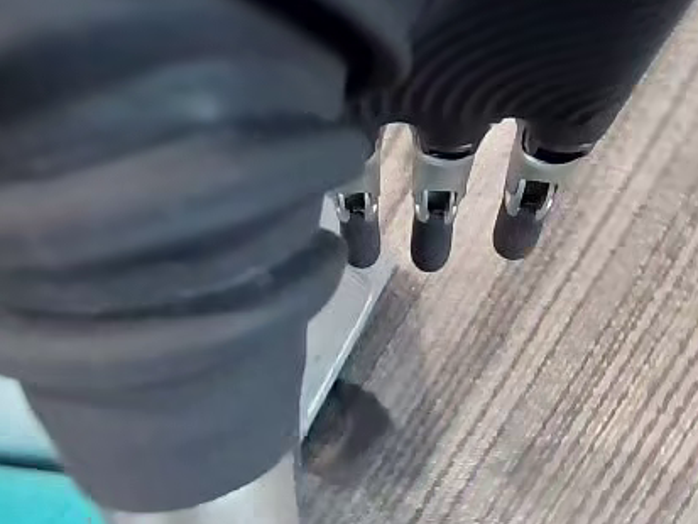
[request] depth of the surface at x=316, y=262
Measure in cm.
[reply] 6.5
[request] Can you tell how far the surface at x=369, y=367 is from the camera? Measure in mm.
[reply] 332
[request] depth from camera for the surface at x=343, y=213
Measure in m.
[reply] 0.155
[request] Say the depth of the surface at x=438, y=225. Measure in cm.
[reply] 16.4
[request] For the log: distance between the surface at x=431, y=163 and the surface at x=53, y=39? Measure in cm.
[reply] 10.6
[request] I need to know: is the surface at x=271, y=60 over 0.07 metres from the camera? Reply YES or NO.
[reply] NO.
